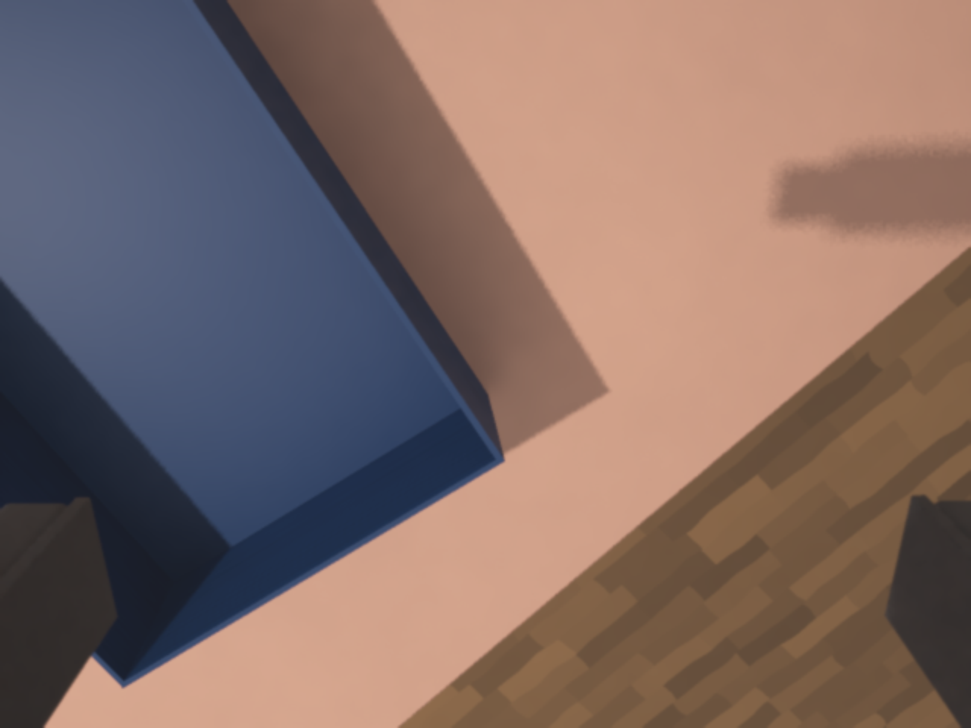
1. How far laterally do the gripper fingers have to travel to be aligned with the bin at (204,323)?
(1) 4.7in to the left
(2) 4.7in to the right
(1)
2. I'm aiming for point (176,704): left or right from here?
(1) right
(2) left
(2)
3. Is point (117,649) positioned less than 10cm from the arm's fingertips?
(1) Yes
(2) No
(2)
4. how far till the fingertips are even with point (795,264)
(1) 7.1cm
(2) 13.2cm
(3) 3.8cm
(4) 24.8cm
(4)
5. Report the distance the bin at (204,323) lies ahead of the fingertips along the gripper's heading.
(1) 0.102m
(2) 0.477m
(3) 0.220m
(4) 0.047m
(3)
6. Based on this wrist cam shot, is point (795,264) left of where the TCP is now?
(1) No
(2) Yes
(1)
